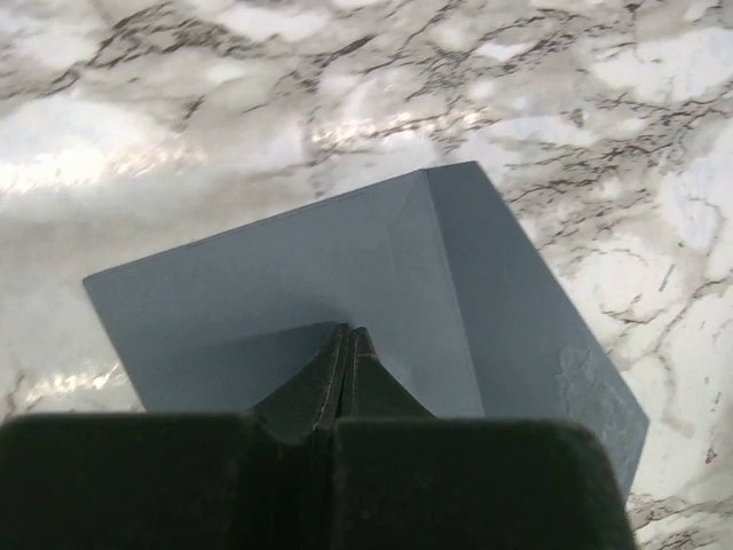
Camera distance of the spot at pixel (428, 163)? Reply in plain English. 5.9 inches.
Relative to the camera, is the spot at pixel (348, 463) nearer than the envelope @ (458, 298)? yes
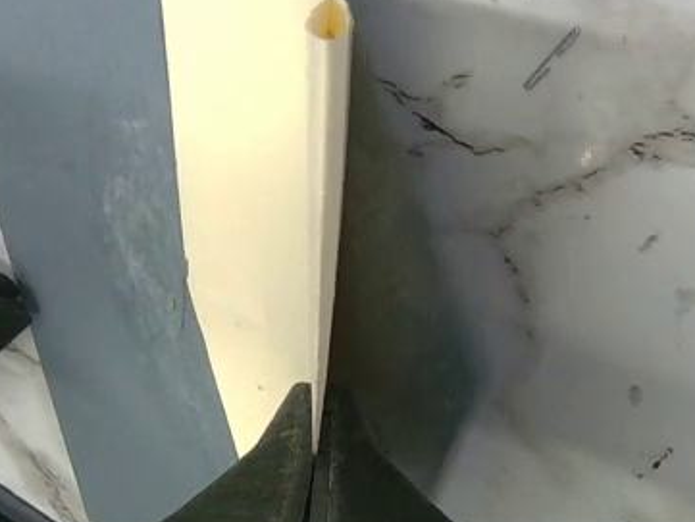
Camera distance of the spot at pixel (212, 87)? Reply in plain English. 6.3 inches.
Relative to the camera, is the spot at pixel (158, 29) nearer than the spot at pixel (451, 0)? no
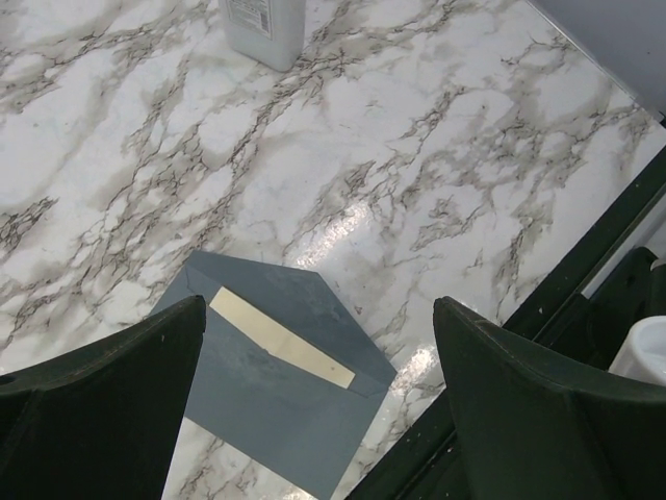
Camera distance of the spot at pixel (116, 355)? Reply in plain English. 3.6 inches.
Relative to the camera, is the letter @ (281, 339) nearer than the spot at pixel (189, 53)? yes
